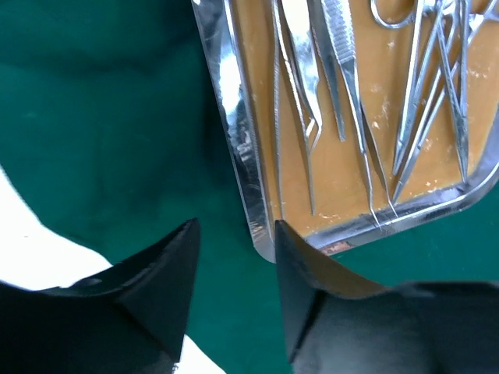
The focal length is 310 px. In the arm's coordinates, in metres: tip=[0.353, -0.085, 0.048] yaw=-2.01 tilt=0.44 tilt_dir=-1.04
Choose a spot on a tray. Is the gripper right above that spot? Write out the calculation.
Tray: at (215, 15)
Spot straight below the gripper: (225, 193)
Error right in the image ≈ -0.004 m
Error up in the image ≈ 0.089 m
Image right, in the arm's axes = (cos(yaw), sin(yaw)) = (cos(-2.01), sin(-2.01)) = (-0.425, -0.905)
Image up, in the arm's axes = (-sin(yaw), cos(yaw)) = (0.905, -0.425)
Move = error right · image right + error up · image up = -0.004 · (-0.425, -0.905) + 0.089 · (0.905, -0.425) = (0.082, -0.034) m
Goal = tip + move = (0.353, -0.085) + (0.082, -0.034) = (0.435, -0.119) m
Distance to move = √(0.082² + (-0.034)²) = 0.089 m
Lined up (within 0.02 m)? 0.089 ≥ 0.02, so no
